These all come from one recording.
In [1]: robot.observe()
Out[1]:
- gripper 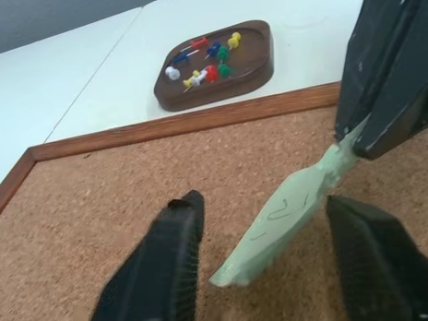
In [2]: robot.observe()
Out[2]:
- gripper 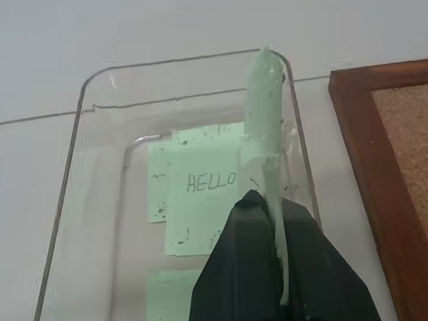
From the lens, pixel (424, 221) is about seventeen centimetres away.
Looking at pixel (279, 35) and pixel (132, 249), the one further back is pixel (279, 35).
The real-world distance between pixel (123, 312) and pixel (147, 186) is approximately six centimetres.
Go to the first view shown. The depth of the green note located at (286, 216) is ten centimetres.
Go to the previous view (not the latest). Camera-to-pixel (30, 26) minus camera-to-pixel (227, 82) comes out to forty-four centimetres.
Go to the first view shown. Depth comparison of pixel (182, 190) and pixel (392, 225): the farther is pixel (182, 190).
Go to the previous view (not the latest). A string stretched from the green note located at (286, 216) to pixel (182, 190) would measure eight centimetres.
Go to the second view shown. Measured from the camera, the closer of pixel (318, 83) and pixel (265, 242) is pixel (265, 242).
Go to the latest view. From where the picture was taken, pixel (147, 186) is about twenty centimetres away.
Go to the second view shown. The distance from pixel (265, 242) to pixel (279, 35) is twenty-two centimetres.
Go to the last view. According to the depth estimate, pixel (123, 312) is sixteen centimetres from the camera.
